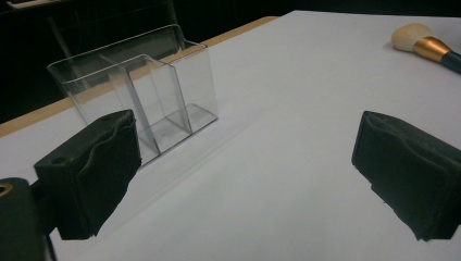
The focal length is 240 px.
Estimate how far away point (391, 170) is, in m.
0.074
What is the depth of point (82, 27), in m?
1.507
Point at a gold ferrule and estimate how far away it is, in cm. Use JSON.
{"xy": [430, 47], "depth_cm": 33.0}
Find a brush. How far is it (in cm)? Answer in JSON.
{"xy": [412, 39], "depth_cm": 35.0}
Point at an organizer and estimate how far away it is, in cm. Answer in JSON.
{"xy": [145, 74], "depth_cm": 19.7}
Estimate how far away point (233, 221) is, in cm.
17.4
